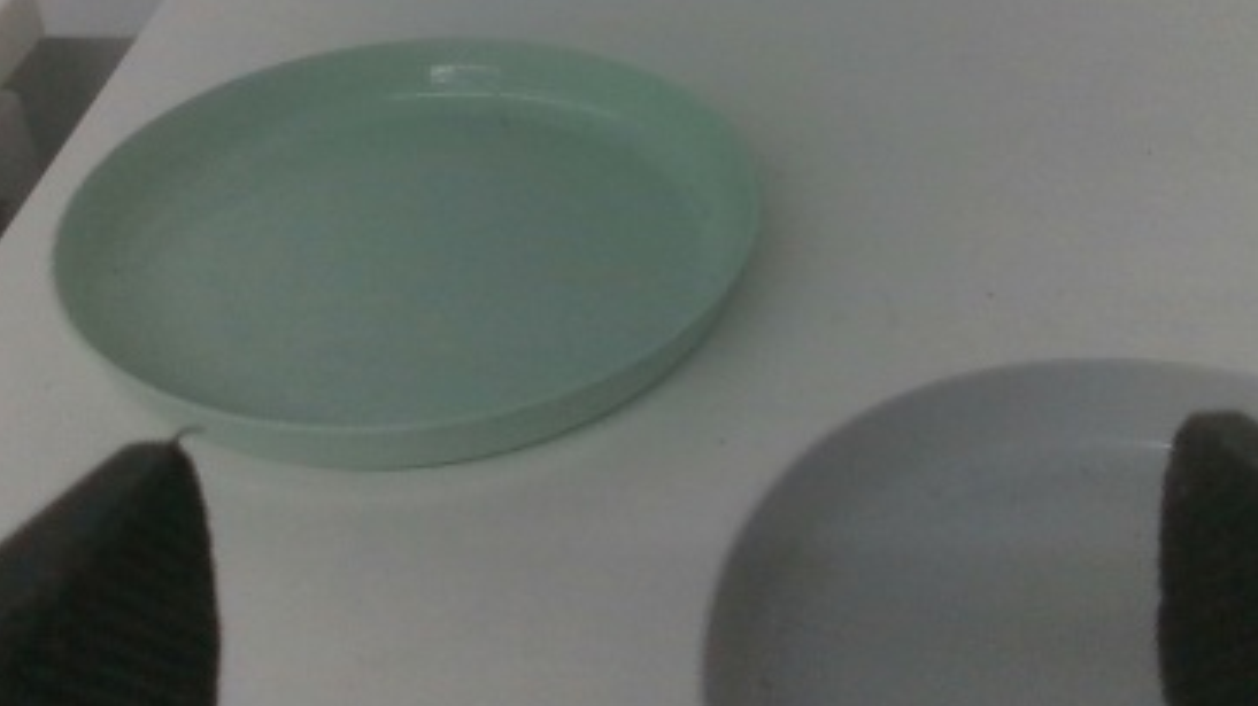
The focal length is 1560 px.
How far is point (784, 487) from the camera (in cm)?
34.6
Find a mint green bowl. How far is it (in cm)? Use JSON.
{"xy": [404, 249], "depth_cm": 43.8}
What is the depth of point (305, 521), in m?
0.35
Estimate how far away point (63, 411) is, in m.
0.39
